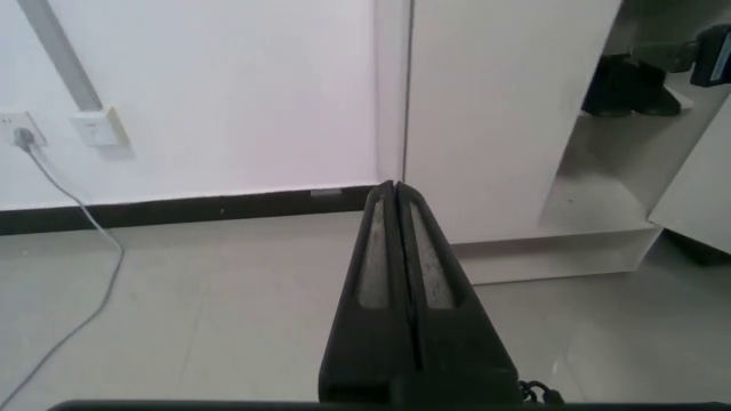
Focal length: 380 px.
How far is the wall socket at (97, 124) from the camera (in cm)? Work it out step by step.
Real span ≈ 6.3 cm
Endpoints: (96, 111), (101, 147)
Apparent span = √((101 - 96)² + (147 - 111)²) = 36 px
Depth = focal length × real span / apparent span = 380 × 6.3 / 36 = 66.5 cm
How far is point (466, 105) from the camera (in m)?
0.430
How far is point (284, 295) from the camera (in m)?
0.654
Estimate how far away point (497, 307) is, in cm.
63.1
